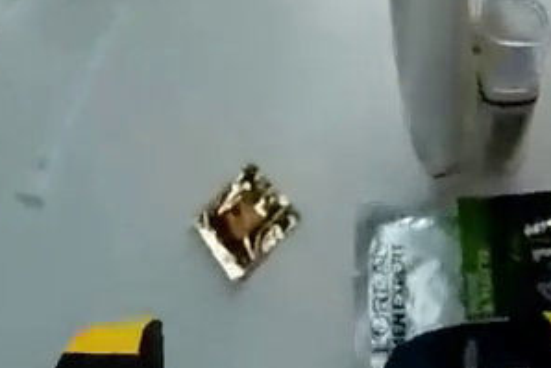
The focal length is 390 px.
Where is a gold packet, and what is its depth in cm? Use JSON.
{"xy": [250, 217], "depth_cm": 26.2}
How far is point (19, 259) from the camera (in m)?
0.301
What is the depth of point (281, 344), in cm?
21.7
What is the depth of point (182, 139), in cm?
31.2
